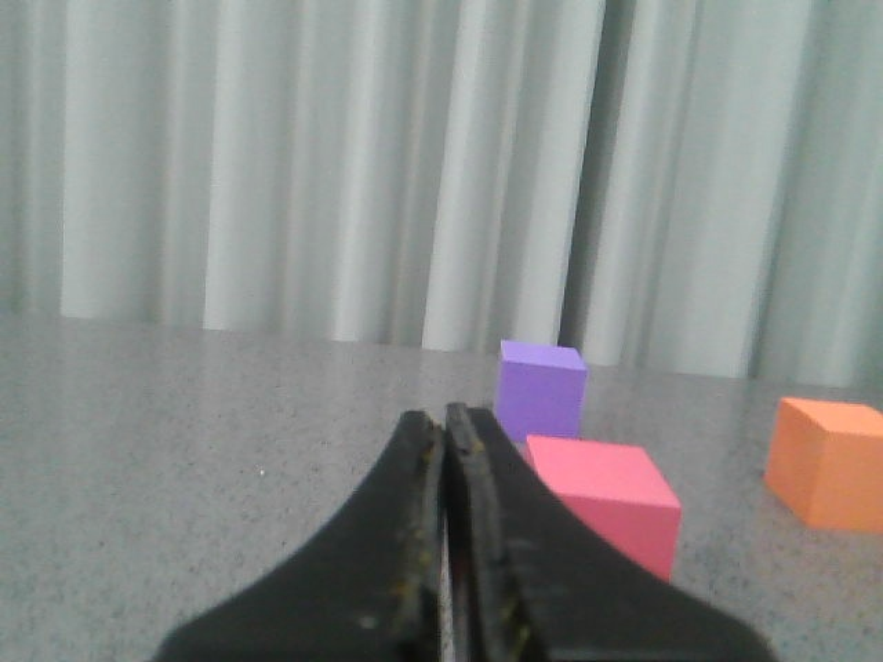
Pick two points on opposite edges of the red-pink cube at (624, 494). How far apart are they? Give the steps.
True size ≈ 7.5 cm
Edge pixels: (552, 437), (677, 535)
Apparent size = √((677 - 552)² + (535 - 437)²) = 159 px
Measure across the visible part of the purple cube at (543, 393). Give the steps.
True size ≈ 6.1 cm
Edge pixels: (497, 389), (582, 398)
Apparent size = √((582 - 497)² + (398 - 389)²) = 85 px
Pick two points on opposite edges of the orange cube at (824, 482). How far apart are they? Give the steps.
True size ≈ 8.2 cm
Edge pixels: (821, 527), (830, 402)
Apparent size = √((830 - 821)² + (527 - 402)²) = 125 px
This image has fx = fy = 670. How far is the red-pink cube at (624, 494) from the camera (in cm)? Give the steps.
Distance from the camera = focal length · true size / apparent size = 670 · 7.5 / 159 = 31.6 cm
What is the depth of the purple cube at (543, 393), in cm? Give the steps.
Distance from the camera = focal length · true size / apparent size = 670 · 6.1 / 85 = 48.1 cm
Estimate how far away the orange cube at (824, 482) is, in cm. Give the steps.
Distance from the camera = focal length · true size / apparent size = 670 · 8.2 / 125 = 44.0 cm
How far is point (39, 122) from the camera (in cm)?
69.5
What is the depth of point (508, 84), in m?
0.702
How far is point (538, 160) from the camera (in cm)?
70.8
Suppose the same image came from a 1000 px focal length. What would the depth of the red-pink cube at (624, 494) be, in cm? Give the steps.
Distance from the camera = focal length · true size / apparent size = 1000 · 7.5 / 159 = 47.2 cm
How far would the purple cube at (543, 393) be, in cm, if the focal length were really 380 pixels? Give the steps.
Distance from the camera = focal length · true size / apparent size = 380 · 6.1 / 85 = 27.3 cm
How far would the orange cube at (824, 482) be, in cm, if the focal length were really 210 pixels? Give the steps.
Distance from the camera = focal length · true size / apparent size = 210 · 8.2 / 125 = 13.8 cm
